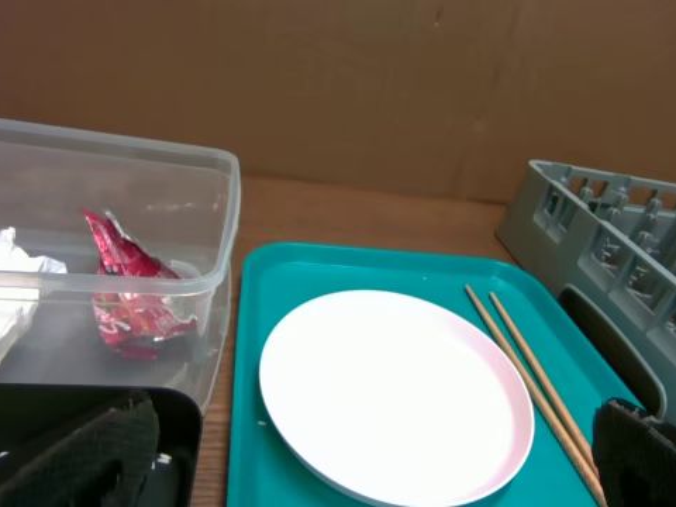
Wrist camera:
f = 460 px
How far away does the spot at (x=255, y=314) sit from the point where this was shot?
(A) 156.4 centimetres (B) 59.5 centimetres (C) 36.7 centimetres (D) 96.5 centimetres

C

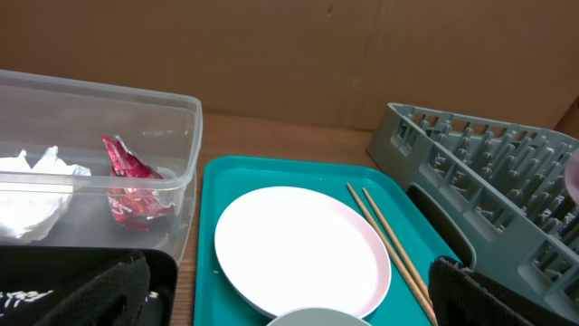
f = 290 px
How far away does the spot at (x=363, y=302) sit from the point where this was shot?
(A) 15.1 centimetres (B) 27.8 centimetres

B

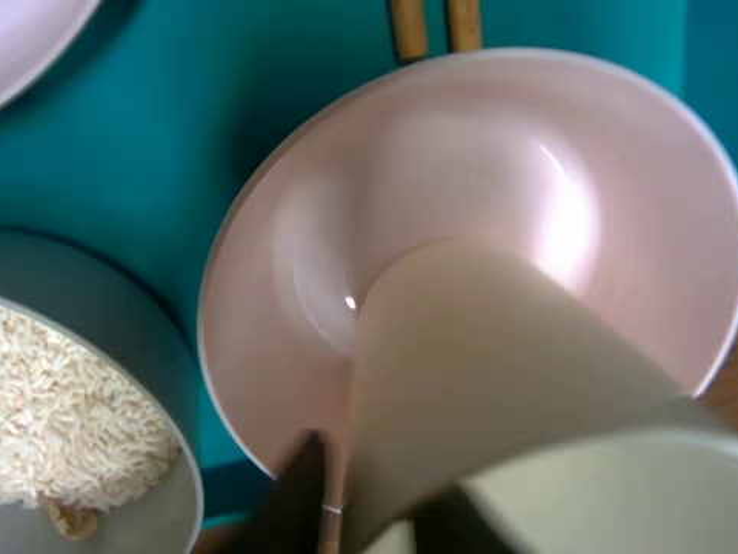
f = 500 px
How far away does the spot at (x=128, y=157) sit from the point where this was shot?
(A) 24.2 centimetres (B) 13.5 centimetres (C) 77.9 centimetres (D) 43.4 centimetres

B

